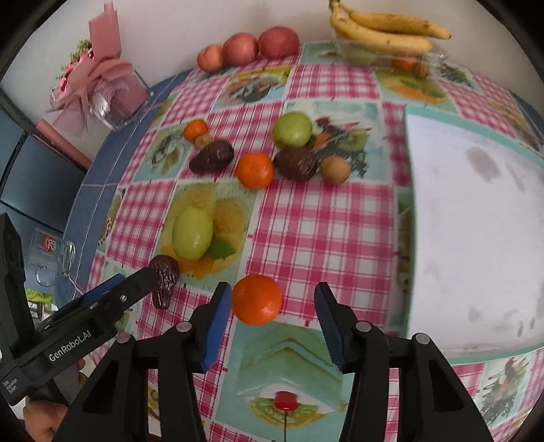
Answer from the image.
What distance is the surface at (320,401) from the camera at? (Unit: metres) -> 0.123 metres
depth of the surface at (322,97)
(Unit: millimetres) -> 220 millimetres
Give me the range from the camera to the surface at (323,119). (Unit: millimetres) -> 210 millimetres
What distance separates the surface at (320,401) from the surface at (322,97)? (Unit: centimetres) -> 32.4 centimetres
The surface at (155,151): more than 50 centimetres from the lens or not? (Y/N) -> N
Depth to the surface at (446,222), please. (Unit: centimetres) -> 13.6 centimetres
